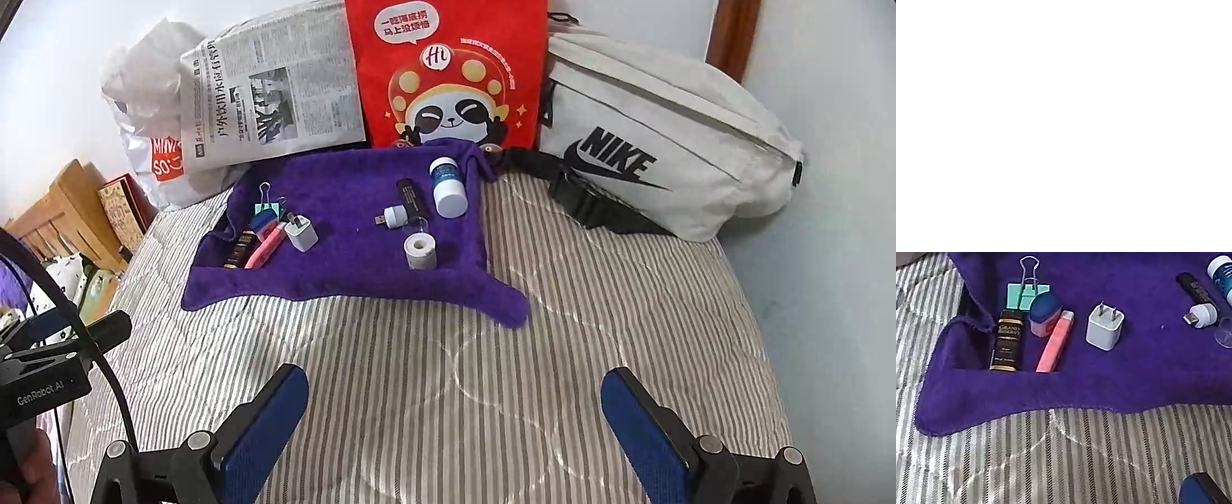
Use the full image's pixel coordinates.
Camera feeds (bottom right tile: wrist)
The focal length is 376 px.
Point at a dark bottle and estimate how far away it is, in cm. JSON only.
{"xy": [1009, 340], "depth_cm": 33.6}
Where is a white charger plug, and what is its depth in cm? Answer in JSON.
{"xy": [1104, 325], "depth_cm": 32.2}
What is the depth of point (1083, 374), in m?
0.284
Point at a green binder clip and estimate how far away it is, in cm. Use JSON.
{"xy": [1024, 287], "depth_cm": 36.6}
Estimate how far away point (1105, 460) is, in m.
0.281
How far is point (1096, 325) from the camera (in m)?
0.325
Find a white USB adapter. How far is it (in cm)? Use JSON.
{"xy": [1202, 315], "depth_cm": 34.6}
